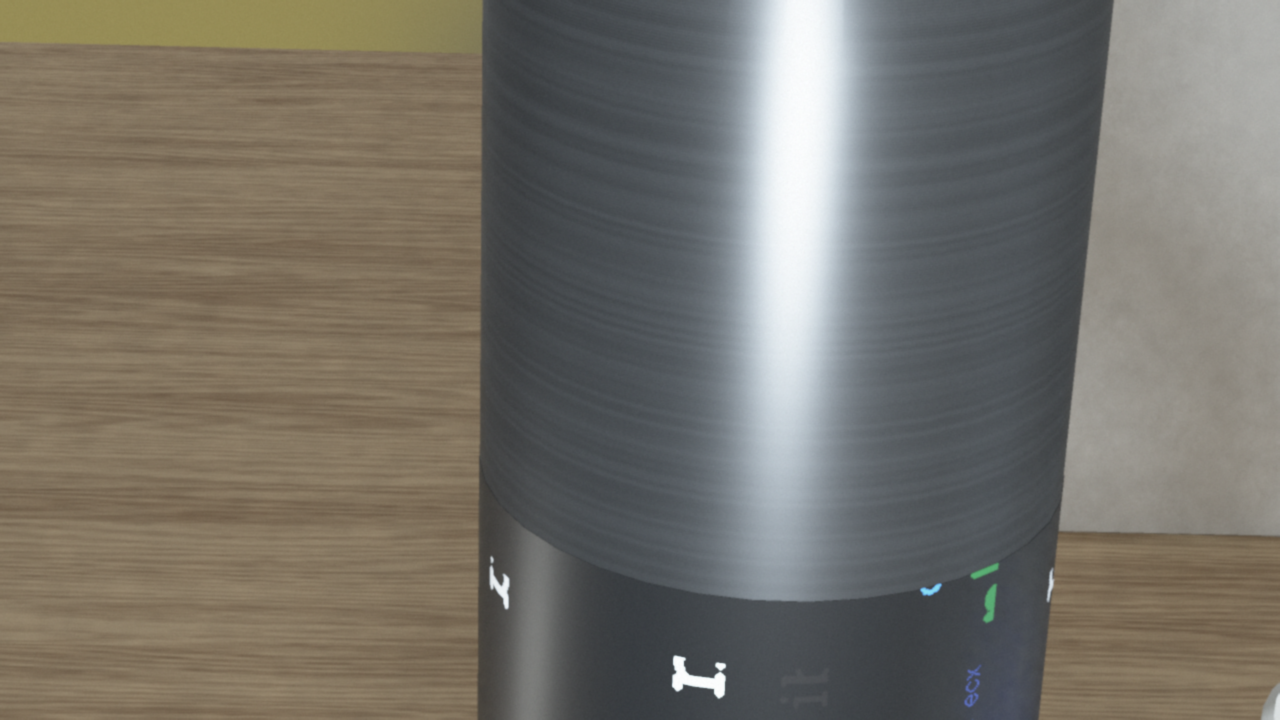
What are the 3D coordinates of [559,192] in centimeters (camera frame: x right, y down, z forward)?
(-1.1, -2.2, 37.3)

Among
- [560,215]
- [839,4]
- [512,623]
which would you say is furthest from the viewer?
[512,623]

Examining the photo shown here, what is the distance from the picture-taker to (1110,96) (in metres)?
3.400

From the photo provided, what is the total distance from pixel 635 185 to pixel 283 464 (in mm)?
3441

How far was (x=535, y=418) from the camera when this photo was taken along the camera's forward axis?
391 millimetres

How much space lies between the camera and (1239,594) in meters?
3.525

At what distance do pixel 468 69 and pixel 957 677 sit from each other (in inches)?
192.31

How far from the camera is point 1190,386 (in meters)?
3.567

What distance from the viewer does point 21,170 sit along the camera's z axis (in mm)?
4706

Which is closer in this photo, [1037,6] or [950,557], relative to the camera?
[1037,6]

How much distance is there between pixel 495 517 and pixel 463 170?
4.379 meters

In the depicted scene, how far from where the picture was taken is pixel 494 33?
38.1 centimetres

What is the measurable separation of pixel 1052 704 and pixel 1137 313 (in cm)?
54.2

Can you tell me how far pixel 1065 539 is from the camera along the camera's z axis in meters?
3.642

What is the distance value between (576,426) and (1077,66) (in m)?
0.083

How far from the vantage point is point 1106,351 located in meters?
3.545

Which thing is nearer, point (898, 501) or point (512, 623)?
point (898, 501)

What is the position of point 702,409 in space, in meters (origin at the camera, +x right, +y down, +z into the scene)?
(0.008, 0.007, 0.373)

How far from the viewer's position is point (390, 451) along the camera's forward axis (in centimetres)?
381.2

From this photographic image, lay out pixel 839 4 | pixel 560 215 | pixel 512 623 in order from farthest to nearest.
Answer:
pixel 512 623 → pixel 560 215 → pixel 839 4

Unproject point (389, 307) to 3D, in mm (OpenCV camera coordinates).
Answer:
(-379, -80, 4244)

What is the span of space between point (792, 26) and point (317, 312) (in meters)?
3.901

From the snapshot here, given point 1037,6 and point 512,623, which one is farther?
point 512,623
